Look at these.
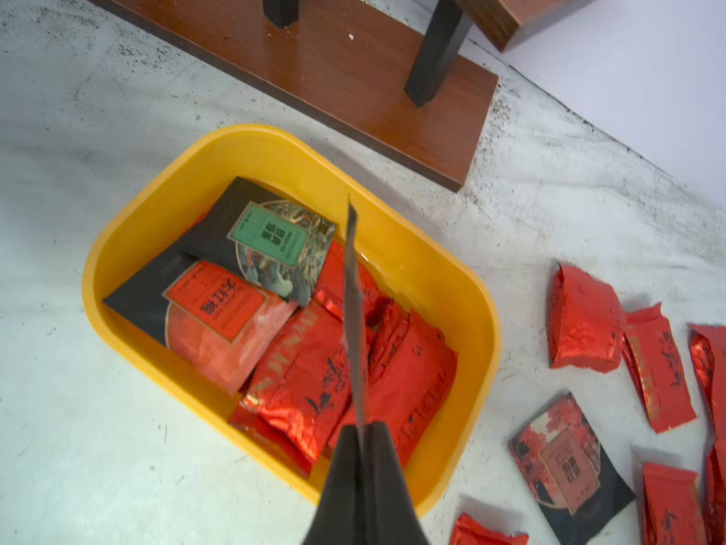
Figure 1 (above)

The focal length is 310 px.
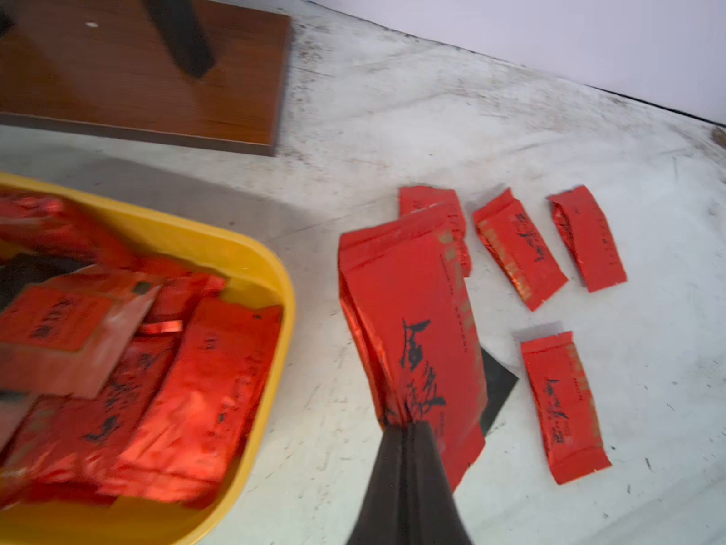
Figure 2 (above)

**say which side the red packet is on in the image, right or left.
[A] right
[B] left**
[A] right

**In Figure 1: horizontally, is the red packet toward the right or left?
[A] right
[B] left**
[A] right

